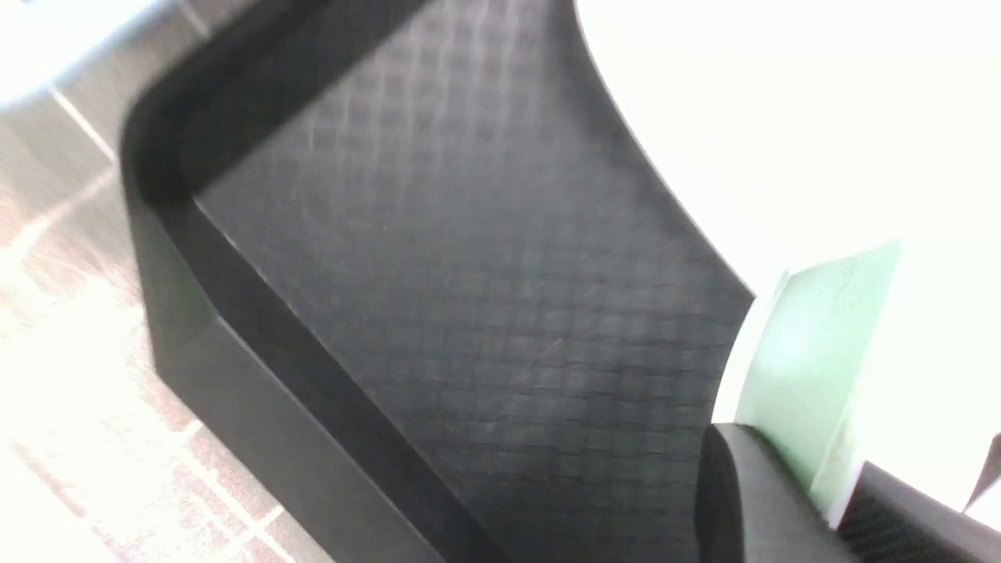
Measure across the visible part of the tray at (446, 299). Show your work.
Actual size ~ 19.9 cm
Edge pixels: (143, 281), (738, 281)
Size in pixels = 738 - 143 = 595 px
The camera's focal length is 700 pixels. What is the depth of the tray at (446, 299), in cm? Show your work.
Distance = focal length * actual size / size in pixels = 700 * 19.9 / 595 = 23.4 cm
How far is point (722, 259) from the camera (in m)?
0.257
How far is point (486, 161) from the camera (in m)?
0.242
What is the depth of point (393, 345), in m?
0.243
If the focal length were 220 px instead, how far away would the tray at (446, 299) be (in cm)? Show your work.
Distance = focal length * actual size / size in pixels = 220 * 19.9 / 595 = 7.4 cm
